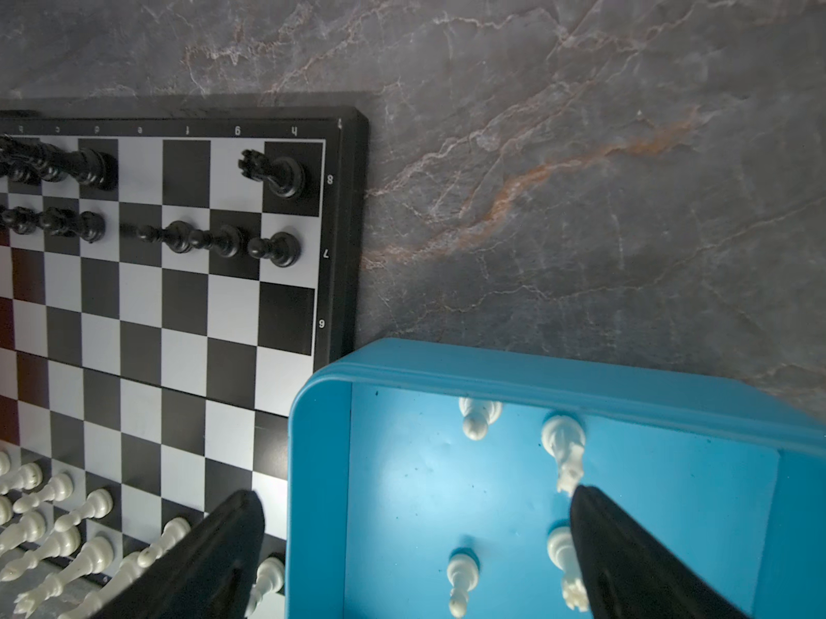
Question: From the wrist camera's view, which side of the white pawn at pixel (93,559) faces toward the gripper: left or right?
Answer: Right

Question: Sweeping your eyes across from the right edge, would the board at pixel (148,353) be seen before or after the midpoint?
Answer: After

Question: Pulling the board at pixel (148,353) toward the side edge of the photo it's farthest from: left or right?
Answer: Right

